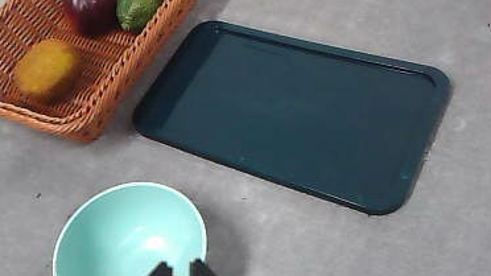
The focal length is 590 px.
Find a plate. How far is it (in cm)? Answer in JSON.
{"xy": [293, 112], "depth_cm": 55.5}
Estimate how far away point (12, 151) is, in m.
0.610
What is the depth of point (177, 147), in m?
0.563
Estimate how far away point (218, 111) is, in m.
0.577
